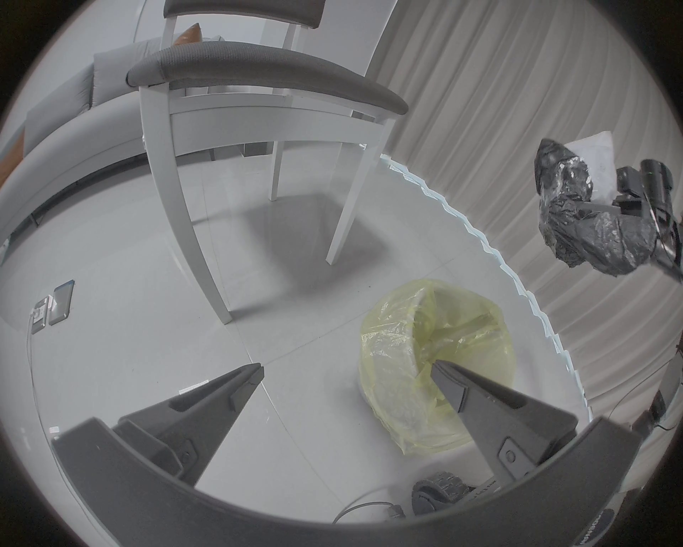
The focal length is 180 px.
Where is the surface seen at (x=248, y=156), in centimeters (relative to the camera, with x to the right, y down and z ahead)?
(-53.3, -66.5, 86.0)

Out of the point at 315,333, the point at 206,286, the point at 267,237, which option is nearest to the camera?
the point at 206,286

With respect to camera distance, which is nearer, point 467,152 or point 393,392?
point 393,392

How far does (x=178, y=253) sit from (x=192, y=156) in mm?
763

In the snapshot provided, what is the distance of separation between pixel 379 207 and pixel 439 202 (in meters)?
0.77

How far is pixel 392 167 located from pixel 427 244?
1.05m

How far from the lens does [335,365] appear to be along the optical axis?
0.39 m

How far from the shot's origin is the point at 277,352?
0.37 m

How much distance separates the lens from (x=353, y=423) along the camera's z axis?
0.32 metres

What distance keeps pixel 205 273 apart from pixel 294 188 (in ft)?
2.12

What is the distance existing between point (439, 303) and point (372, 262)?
37.0 centimetres

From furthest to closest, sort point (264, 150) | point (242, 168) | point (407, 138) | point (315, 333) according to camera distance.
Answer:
point (407, 138) → point (264, 150) → point (242, 168) → point (315, 333)

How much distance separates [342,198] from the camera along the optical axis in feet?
2.74

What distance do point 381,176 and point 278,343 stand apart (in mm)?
1265

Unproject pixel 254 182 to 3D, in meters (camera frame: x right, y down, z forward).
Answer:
(-0.394, -0.409, 0.717)

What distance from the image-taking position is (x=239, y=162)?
0.80m

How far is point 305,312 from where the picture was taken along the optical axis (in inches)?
17.48

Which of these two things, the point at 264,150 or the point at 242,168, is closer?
the point at 242,168

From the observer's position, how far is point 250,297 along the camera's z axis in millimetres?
422

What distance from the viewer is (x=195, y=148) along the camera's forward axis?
12.3 cm

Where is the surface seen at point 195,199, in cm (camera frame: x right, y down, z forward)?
(-56.1, -28.3, 55.4)

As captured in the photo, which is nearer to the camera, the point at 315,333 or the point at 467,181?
the point at 315,333

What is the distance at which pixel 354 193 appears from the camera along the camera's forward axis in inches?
15.01
